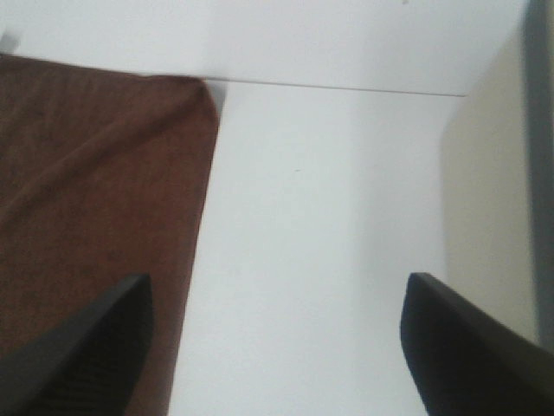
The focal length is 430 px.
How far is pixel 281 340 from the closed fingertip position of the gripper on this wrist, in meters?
0.285

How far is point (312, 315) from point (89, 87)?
1.040 feet

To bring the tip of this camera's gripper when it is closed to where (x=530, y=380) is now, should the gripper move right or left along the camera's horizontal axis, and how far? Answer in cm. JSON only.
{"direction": "right", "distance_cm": 4.0}

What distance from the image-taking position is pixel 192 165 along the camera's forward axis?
0.422 meters

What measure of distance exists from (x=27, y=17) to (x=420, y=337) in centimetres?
51.6

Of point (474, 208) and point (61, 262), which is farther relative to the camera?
point (61, 262)

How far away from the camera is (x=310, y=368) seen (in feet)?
1.250

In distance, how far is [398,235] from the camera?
0.392 metres

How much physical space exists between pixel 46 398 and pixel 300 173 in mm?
352

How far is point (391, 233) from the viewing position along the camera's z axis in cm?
39.3

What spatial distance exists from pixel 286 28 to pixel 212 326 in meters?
0.294

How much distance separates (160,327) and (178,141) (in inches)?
6.93

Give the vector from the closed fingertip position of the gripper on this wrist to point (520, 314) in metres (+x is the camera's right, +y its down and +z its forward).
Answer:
(0.136, 0.036, 0.124)

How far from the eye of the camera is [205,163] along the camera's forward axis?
0.421 meters

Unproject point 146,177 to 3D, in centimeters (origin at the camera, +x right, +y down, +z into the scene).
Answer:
(-12.8, -1.6, 42.5)

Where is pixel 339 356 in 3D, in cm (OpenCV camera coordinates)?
(5.5, 14.3, 38.0)

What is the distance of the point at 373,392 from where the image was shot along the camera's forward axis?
0.373 metres

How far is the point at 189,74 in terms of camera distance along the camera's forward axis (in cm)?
43.7

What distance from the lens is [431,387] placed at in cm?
10.3

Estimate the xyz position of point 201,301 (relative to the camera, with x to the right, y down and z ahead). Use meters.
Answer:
(-0.070, 0.100, 0.400)

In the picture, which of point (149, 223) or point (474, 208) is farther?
point (149, 223)

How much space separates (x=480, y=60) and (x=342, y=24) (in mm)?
134

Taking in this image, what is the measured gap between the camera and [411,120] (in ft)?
1.334

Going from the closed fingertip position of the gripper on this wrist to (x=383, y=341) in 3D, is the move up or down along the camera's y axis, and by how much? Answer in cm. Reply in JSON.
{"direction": "down", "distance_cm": 9.7}
